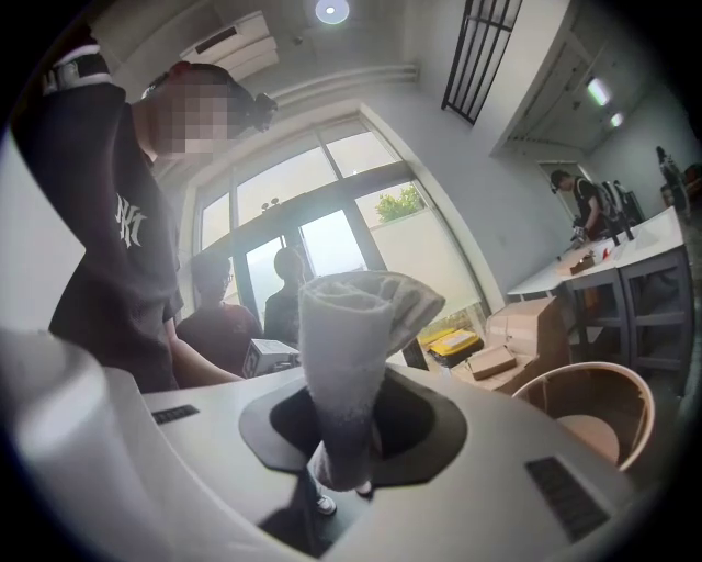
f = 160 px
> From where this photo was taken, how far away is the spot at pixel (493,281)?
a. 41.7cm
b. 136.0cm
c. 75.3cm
b
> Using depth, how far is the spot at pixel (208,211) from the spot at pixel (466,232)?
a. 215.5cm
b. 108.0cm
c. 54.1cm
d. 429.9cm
d
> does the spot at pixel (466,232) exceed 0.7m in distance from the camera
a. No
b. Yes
b
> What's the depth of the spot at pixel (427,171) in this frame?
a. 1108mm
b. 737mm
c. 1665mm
c
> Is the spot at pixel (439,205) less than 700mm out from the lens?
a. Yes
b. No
b
